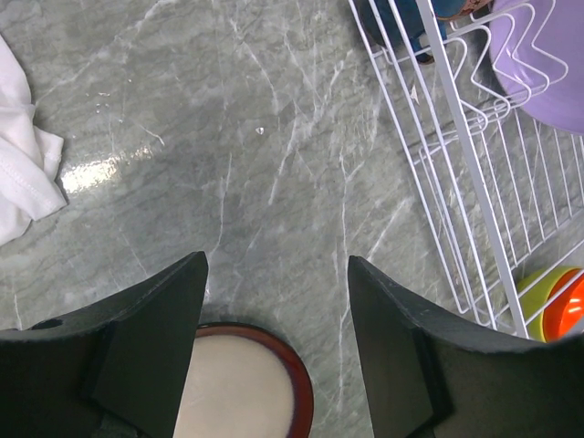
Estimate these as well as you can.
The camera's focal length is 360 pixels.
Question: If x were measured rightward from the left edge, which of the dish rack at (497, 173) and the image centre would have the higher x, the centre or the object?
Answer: the object

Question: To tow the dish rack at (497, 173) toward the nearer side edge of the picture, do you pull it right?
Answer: yes

